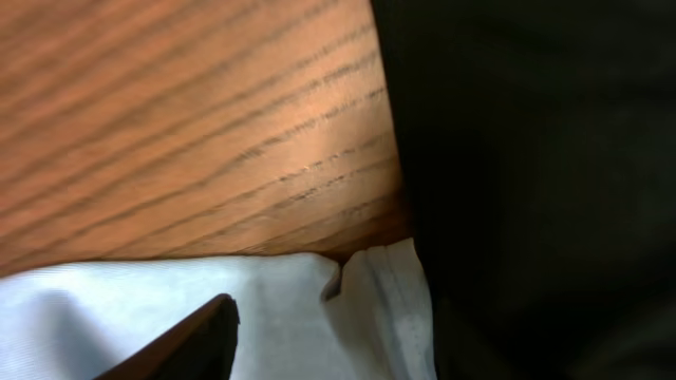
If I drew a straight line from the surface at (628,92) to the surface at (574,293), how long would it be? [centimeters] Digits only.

5.9

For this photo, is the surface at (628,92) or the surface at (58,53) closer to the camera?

surface at (628,92)

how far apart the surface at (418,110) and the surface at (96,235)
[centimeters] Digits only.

12.0

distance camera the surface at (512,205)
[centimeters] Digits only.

10.1

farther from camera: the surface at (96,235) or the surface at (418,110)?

surface at (96,235)

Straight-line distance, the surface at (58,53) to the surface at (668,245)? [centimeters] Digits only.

19.8

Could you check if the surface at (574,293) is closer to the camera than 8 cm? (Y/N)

N

